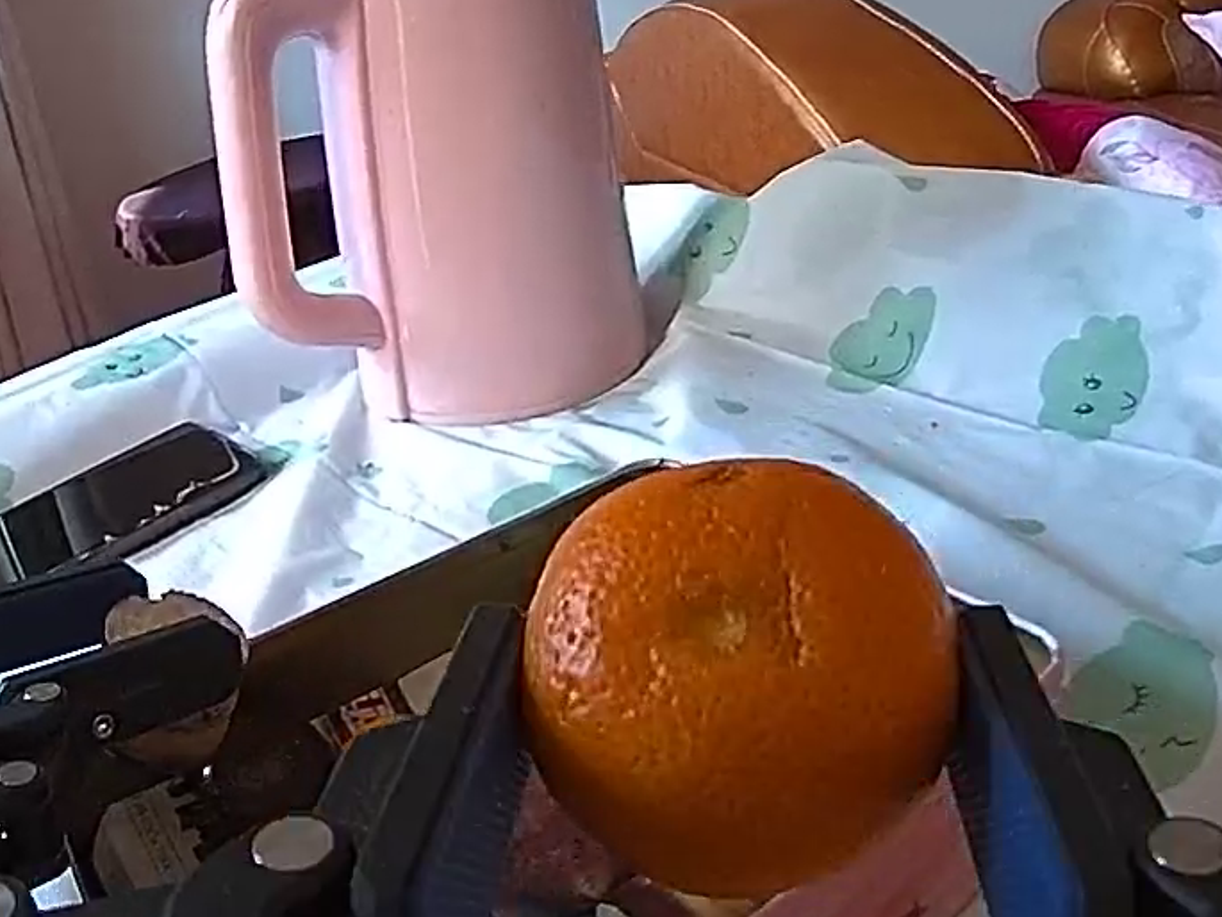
Explaining to a person looking back at the camera: is the pink kettle on their left or right relative to the orange at (741, 639)? Answer: right
After swapping the positions of the orange at (741, 639) and the pink kettle in an editor, which side of the orange at (741, 639) is the pink kettle on, right or left? Answer: right
With scissors working up from the picture's bottom, which of the orange at (741, 639) or the pink kettle do they reach first? Answer: the orange
If the camera were focused on the orange at (741, 639), would switching to the pink kettle mean focusing farther away? Answer: yes
Which of the orange at (741, 639) or the pink kettle could a straight wire from the camera reach using the shorter length? Answer: the orange
